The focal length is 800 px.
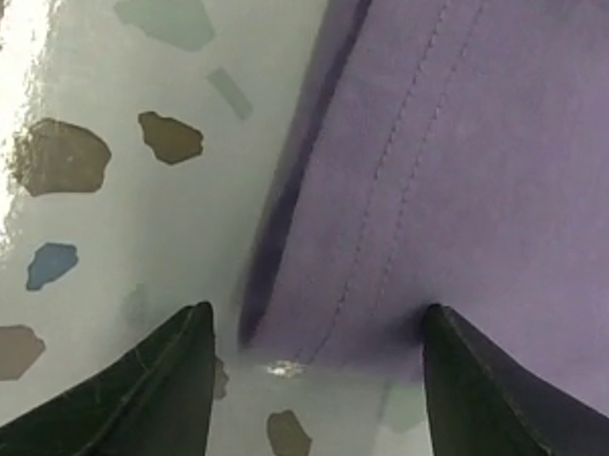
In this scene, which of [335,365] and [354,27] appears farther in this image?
[335,365]

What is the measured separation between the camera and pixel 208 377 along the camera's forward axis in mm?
144

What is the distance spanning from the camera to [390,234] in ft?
0.504

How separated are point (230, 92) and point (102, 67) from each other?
23 mm

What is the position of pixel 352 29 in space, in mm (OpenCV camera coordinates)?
(9, -36, 145)

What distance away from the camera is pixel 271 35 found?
0.144 meters

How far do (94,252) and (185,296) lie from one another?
1.9cm

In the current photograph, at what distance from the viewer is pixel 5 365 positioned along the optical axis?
156 mm

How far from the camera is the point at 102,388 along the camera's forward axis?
103 millimetres

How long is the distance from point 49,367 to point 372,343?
0.064 meters

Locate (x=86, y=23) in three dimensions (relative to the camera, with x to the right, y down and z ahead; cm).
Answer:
(-3.8, -3.6, 14.0)

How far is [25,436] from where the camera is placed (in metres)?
0.087

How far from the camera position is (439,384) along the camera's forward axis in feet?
0.427

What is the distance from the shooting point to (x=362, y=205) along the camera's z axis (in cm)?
15.1

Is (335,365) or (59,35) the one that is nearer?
(59,35)

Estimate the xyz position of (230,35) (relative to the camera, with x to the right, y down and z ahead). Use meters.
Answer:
(-0.013, -0.035, 0.144)

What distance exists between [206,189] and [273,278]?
0.022 metres

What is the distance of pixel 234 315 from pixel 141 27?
0.188 ft

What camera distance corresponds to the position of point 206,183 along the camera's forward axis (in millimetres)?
151

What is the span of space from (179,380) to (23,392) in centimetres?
5.6
